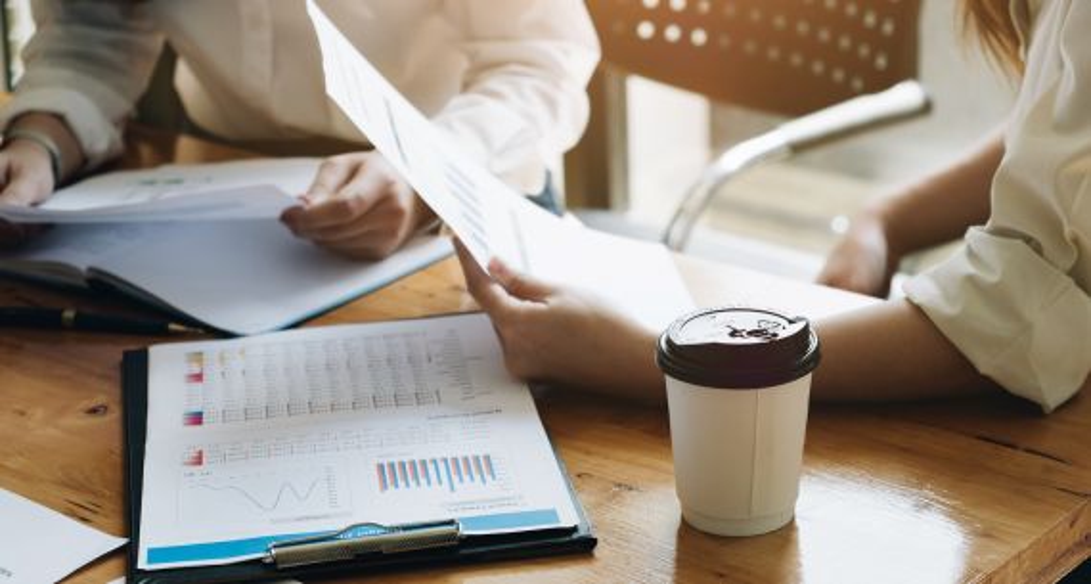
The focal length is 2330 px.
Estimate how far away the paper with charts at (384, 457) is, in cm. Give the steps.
Edge pixels: (141, 490), (552, 446)
True span ≈ 21.8 cm
Apparent span = √((552 - 141)² + (490 - 446)²) = 413 px
Depth = focal length · true span / apparent span = 2330 · 21.8 / 413 = 123.0 cm
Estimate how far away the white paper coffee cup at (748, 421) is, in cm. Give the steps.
Edge pixels: (738, 306), (738, 537)
True span ≈ 11.0 cm
Apparent span = 537 - 306 = 231 px
Depth = focal length · true span / apparent span = 2330 · 11.0 / 231 = 111.0 cm
